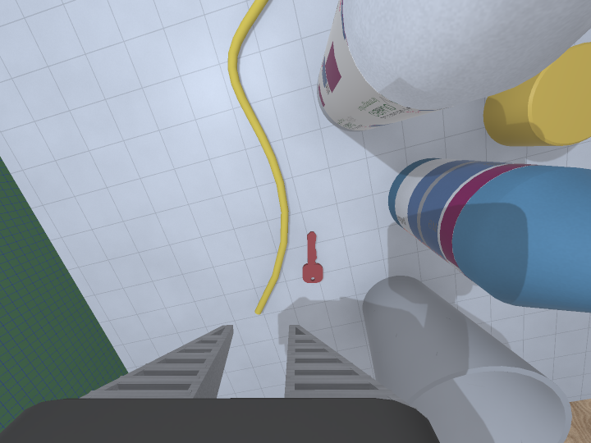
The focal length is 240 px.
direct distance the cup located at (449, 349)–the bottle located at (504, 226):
0.073 m.
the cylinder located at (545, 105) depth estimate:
0.140 m.
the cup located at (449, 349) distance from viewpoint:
0.125 m.
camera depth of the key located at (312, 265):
0.211 m.
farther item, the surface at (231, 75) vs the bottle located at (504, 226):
The surface at (231, 75).
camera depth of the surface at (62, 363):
0.358 m.
